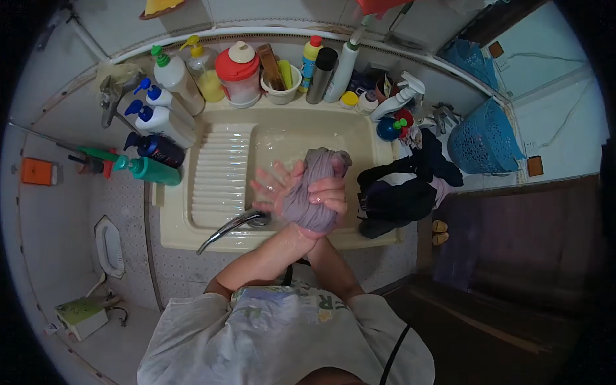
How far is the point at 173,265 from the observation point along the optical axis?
44.97 inches

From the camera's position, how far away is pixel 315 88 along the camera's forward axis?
54.9 cm

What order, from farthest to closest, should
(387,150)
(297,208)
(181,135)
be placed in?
(387,150), (181,135), (297,208)

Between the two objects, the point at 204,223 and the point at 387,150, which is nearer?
the point at 204,223

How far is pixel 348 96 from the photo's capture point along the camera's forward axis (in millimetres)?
617

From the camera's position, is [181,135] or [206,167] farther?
[206,167]

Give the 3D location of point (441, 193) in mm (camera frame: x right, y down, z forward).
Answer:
(577, 6, 737)

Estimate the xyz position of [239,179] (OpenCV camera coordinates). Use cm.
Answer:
(-22.4, -4.3, 63.3)

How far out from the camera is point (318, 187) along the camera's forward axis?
279 mm

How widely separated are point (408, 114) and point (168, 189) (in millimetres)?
892

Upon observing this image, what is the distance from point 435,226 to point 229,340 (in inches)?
69.62

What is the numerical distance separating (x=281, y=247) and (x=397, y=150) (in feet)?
1.826

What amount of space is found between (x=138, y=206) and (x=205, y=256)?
0.613 m

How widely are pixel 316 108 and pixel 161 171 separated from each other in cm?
53.1

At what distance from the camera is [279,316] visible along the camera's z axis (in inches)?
9.73

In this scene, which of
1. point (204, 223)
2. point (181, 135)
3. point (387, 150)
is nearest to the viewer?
point (181, 135)

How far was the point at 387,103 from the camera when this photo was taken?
0.553m

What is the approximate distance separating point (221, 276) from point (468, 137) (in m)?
0.989

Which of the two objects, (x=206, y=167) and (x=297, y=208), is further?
(x=206, y=167)

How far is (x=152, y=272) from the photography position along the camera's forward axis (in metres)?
1.064

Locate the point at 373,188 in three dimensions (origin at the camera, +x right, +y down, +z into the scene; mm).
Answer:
(184, -11, 550)

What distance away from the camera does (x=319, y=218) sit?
26.9 cm

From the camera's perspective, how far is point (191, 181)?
58.1cm
